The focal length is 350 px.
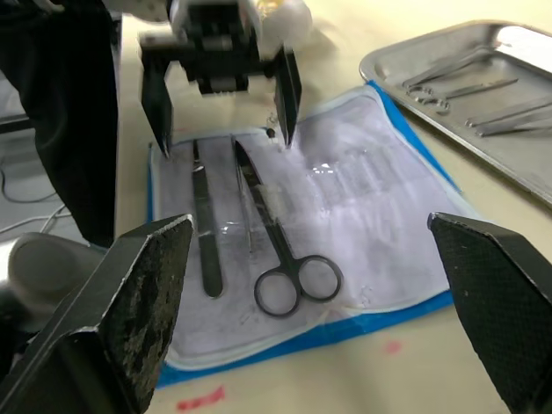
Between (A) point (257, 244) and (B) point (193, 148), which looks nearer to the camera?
(A) point (257, 244)

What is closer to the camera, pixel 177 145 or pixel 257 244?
pixel 257 244

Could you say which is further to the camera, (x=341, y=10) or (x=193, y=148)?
(x=341, y=10)

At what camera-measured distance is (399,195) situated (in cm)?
20.0

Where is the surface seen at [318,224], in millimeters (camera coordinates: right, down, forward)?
(24, 10, 192)

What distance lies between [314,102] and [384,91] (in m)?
0.06

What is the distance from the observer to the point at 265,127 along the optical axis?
0.25m

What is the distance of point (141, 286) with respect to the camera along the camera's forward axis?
0.07 metres

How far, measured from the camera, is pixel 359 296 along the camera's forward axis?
0.535 ft

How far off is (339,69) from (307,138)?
115 millimetres

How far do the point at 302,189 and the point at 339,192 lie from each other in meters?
0.02

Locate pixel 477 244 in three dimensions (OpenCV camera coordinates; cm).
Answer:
(4.6, 0.9, 7.8)

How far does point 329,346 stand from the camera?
151 mm

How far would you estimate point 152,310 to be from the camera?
7.0 cm

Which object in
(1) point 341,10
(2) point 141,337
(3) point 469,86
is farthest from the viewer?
(1) point 341,10

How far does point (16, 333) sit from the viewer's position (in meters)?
0.30

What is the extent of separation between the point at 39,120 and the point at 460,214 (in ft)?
2.94

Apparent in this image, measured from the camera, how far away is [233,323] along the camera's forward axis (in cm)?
15.6

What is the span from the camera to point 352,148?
23.2cm

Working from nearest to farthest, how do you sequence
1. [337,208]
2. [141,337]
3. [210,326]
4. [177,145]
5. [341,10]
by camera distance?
[141,337]
[210,326]
[337,208]
[177,145]
[341,10]

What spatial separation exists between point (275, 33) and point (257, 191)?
0.19 m

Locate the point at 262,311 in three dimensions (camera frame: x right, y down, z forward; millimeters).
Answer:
(-6, 49, 160)

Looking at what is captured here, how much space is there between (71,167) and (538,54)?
0.92 metres
